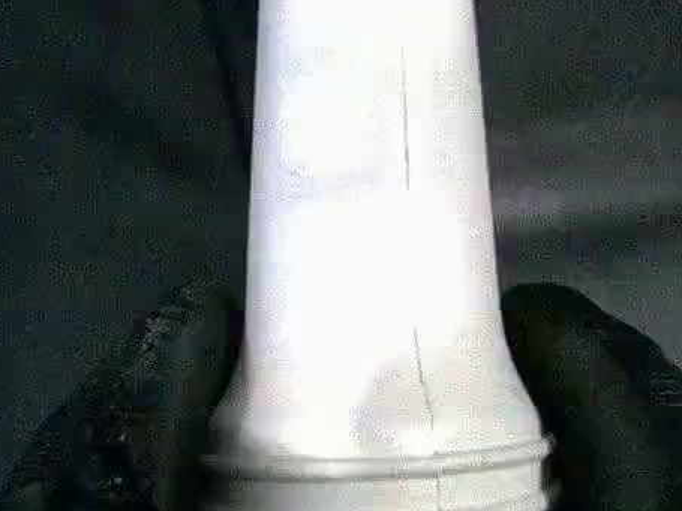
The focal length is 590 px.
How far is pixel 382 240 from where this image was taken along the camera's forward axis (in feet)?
0.254

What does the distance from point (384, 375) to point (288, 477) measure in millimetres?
16

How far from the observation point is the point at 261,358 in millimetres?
77

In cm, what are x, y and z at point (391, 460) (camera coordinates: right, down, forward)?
(0.6, 2.4, 6.7)

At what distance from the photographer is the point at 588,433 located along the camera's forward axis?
0.073 metres

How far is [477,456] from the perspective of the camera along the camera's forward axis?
0.068 m

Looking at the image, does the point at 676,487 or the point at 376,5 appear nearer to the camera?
the point at 676,487

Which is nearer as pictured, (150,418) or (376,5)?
(150,418)

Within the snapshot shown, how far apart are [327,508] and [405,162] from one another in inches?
1.81

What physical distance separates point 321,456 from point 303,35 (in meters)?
0.061

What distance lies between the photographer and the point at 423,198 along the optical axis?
0.081 metres

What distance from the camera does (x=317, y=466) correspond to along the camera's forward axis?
0.067m

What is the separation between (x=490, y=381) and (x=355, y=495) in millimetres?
23

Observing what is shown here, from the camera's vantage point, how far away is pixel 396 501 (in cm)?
6.6

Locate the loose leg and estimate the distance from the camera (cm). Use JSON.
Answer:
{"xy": [370, 231], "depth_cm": 7.8}

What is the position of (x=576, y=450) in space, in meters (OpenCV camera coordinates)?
(0.030, 0.025, 0.074)

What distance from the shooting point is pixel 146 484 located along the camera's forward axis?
0.203ft
